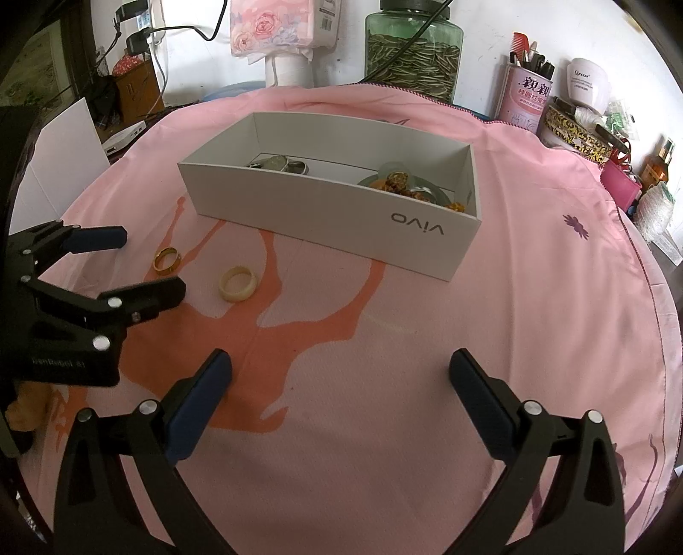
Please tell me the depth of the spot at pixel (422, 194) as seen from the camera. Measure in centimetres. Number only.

14.6

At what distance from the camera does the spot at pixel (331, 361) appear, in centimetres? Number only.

11.5

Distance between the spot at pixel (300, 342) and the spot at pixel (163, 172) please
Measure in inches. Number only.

9.8

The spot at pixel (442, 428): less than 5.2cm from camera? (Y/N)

N

